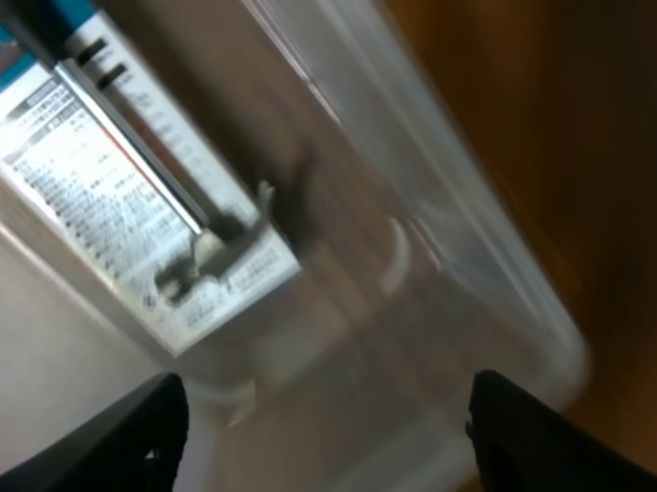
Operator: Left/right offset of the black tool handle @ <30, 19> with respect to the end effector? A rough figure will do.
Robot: left: 11 centimetres
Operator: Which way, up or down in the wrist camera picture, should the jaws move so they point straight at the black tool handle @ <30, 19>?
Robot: up
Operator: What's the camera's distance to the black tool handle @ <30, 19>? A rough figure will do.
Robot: 16 centimetres
